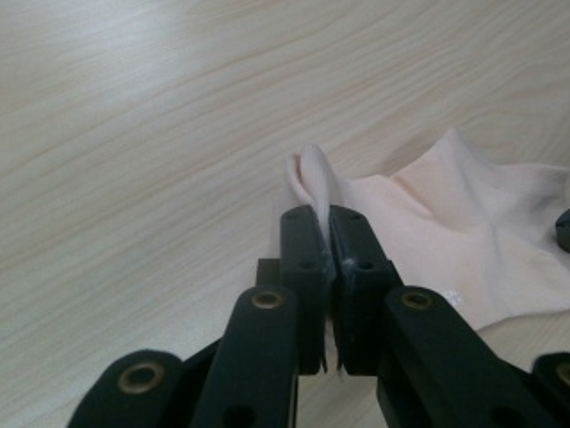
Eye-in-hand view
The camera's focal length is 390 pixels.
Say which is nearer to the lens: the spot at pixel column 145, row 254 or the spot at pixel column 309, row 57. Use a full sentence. Of the spot at pixel column 145, row 254 and the spot at pixel column 309, row 57, the lower depth value goes to the spot at pixel column 145, row 254.
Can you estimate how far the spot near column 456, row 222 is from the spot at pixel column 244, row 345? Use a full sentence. Measured in 3D, the distance from the spot at pixel column 244, row 345 to the spot near column 456, row 222 is 15.4 cm.
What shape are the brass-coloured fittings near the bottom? Round, like small rings
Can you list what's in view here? Black gripper fingers, pale pink fabric, wood-grain surface
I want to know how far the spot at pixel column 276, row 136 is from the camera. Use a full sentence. The range from the camera to the spot at pixel column 276, row 136 is 20.6 cm.
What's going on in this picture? A black two-fingered gripper is pinching a fold of pale pink fabric above a light wood-grain surface.
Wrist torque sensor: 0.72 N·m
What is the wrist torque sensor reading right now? 0.72 N·m
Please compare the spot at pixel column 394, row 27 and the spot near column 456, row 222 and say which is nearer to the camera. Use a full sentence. Of the spot at pixel column 394, row 27 and the spot near column 456, row 222, nearest the camera position is the spot near column 456, row 222.
